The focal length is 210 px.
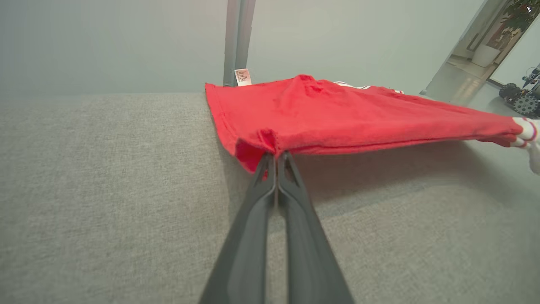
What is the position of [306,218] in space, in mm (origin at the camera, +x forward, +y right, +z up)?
(68, 12, -24)

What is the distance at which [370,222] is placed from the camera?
0.174 meters

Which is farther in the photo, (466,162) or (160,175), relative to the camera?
(466,162)

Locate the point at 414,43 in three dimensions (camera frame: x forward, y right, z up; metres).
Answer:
(0.813, 0.583, 0.415)

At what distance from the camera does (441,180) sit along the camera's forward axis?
9.48 inches

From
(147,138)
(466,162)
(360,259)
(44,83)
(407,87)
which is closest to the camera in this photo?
(360,259)

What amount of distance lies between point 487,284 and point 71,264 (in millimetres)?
298

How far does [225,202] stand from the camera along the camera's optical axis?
16.2 centimetres

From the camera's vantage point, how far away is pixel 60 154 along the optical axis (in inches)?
6.52

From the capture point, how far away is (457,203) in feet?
0.710

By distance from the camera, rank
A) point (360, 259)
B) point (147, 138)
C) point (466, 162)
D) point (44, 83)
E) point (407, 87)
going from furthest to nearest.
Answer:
point (407, 87) > point (44, 83) > point (466, 162) > point (147, 138) > point (360, 259)

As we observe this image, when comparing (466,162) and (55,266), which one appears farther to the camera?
(466,162)

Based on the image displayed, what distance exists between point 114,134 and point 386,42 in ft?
2.930

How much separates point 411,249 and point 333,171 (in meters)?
0.090

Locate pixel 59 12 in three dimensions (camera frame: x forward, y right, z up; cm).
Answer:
(37.6, -41.3, 26.1)

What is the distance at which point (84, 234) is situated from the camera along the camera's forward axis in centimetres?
12.5

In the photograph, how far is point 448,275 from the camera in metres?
0.153

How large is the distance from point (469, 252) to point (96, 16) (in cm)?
68.4

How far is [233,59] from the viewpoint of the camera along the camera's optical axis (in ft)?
1.908

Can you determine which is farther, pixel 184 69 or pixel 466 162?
pixel 184 69

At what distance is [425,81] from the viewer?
1.011m

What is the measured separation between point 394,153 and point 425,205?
7.5cm

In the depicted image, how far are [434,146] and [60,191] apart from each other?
1.394ft
